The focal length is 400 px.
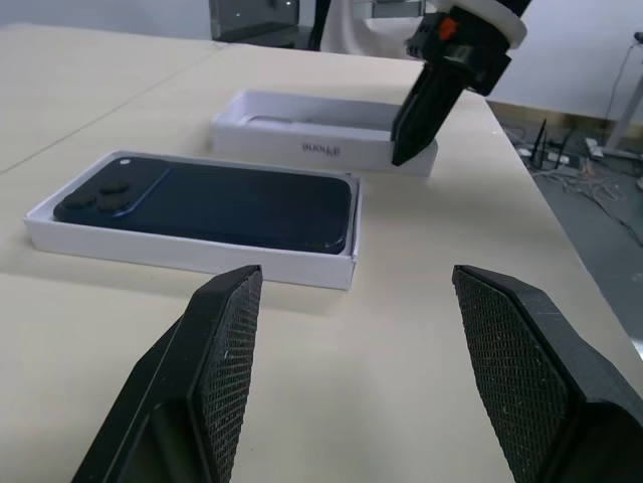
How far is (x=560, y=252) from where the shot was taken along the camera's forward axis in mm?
248

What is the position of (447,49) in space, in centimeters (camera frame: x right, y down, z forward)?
(8.0, -12.3, 25.1)

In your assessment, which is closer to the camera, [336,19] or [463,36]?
[463,36]

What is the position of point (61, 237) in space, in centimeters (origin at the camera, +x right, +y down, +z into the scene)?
(-13.5, -0.3, 20.4)

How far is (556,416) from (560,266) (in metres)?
0.207

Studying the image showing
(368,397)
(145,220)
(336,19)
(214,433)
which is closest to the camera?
(214,433)

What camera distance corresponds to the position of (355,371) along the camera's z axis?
0.160 meters

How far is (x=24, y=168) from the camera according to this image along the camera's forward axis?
290 mm

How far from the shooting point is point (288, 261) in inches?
7.65

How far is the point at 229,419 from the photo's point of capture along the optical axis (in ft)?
0.238

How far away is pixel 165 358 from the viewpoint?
65 millimetres

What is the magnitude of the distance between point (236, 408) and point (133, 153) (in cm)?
23.4

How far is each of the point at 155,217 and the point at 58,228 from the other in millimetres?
48

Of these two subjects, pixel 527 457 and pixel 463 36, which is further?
pixel 463 36

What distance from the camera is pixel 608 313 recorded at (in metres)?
0.205

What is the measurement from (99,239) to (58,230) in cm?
2.2

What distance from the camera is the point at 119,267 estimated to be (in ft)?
0.682
